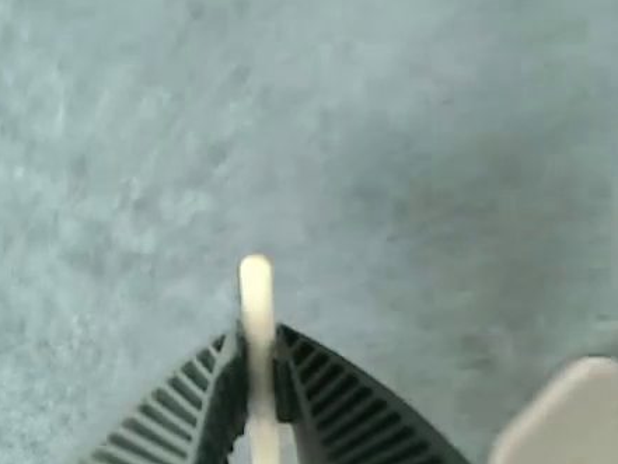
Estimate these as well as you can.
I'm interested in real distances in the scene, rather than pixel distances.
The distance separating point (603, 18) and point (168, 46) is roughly 6.5 in.
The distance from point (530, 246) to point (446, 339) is 2.0 in.
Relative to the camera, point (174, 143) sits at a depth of 9.1 in.
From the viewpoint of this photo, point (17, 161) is 8.8 in away.
